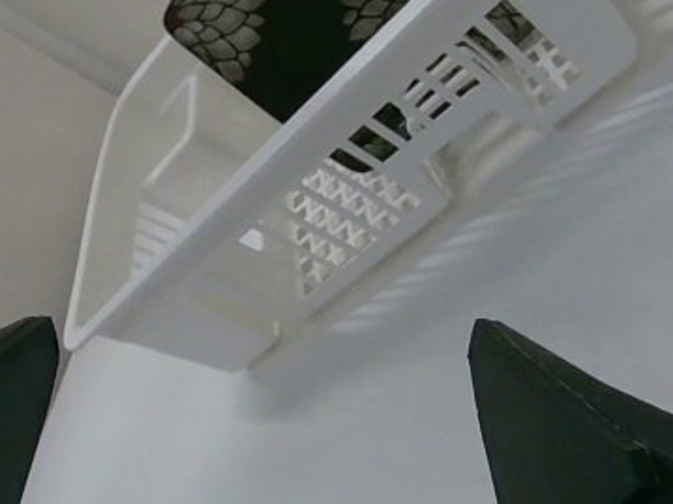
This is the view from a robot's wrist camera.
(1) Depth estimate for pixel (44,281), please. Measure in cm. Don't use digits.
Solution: Ninety-five centimetres.
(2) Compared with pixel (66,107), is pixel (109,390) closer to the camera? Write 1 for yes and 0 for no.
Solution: 1
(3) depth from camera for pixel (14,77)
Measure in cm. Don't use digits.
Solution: Ninety-eight centimetres.
